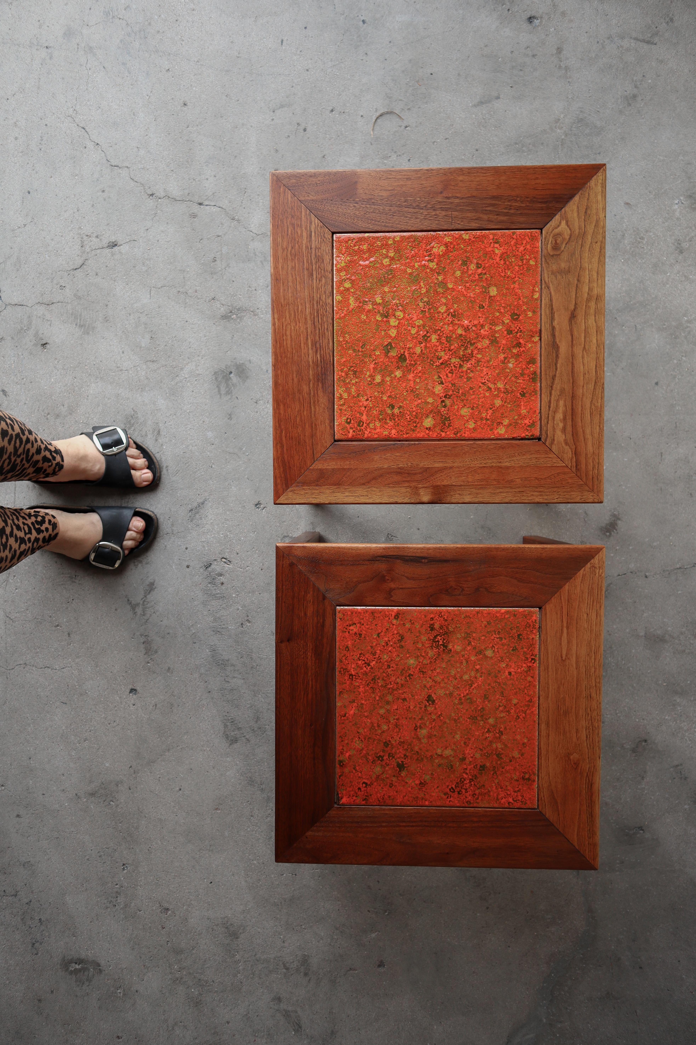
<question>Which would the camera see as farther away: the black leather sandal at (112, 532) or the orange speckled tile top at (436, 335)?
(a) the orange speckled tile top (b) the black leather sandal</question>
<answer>b</answer>
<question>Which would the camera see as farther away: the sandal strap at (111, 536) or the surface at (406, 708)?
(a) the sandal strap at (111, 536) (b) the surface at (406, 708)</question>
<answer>a</answer>
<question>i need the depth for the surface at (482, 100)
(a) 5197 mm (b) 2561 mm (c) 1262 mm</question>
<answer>c</answer>
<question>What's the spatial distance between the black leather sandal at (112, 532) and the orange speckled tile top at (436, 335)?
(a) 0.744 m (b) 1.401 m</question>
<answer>a</answer>
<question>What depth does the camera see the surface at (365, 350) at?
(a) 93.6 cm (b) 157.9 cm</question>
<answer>a</answer>
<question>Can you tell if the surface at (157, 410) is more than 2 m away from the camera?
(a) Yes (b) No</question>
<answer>b</answer>
